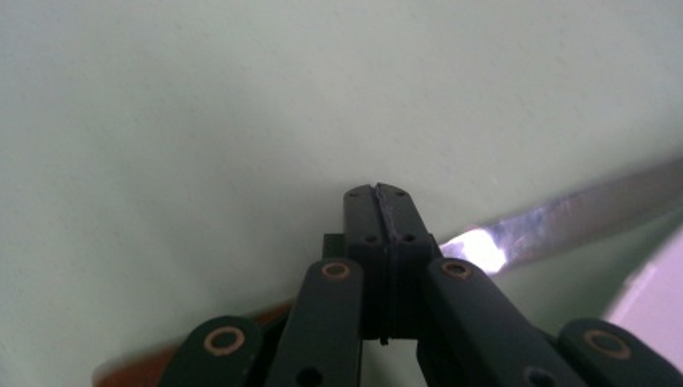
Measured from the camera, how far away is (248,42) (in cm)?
11.8

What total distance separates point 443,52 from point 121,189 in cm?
11.8

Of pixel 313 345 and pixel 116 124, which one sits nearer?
pixel 313 345

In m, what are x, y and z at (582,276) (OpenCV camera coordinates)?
(0.062, 0.022, 0.090)

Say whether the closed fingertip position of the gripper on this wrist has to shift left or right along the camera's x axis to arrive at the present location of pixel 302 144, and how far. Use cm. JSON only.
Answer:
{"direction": "left", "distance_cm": 2.2}

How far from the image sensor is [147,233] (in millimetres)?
119

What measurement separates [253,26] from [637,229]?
0.457 feet

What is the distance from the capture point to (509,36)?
0.111 metres

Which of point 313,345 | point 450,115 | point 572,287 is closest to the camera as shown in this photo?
point 313,345

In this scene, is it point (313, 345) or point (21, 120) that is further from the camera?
point (21, 120)

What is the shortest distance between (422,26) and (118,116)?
0.108m

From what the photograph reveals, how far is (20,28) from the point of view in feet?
0.410

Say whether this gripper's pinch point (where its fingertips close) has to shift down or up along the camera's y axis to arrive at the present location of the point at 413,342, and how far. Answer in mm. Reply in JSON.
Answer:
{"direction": "down", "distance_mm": 38}

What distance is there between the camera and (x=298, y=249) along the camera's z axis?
4.52 inches

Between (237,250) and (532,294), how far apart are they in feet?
0.290

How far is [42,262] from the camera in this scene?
0.400 ft

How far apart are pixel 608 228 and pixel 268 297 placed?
110 millimetres

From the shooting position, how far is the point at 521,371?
48 millimetres

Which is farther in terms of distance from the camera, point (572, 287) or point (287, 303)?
point (287, 303)

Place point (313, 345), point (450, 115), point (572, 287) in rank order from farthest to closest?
point (450, 115), point (572, 287), point (313, 345)

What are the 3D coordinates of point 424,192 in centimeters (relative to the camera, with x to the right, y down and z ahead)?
(2.7, 0.0, 11.2)

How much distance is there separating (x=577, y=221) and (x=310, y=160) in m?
0.086

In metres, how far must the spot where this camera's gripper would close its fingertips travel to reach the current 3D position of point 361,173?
0.013

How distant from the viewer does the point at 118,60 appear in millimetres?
122

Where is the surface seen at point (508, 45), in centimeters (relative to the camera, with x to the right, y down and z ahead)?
(5.3, -4.7, 11.1)

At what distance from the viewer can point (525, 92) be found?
0.110 meters

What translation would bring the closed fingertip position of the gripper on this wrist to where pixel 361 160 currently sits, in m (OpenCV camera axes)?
(-0.002, -0.017, 0.002)
